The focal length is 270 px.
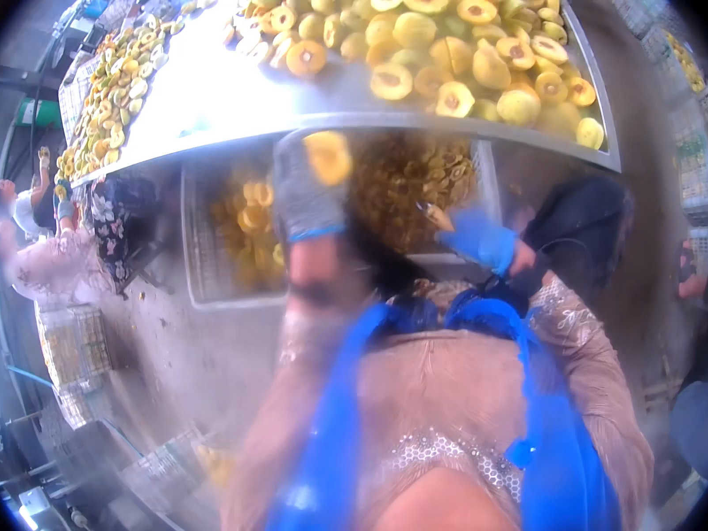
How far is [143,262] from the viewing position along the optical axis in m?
1.128

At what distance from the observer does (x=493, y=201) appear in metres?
0.471

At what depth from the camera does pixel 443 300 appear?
37.2 cm

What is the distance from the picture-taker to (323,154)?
28.1 cm

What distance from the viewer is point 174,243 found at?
1.010m

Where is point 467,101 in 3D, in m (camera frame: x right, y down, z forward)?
(0.169, -0.243, 0.324)

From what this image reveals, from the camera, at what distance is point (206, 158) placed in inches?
28.29

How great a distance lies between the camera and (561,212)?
0.328m

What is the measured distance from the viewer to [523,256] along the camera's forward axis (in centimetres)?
29.7

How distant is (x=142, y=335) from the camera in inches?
50.27
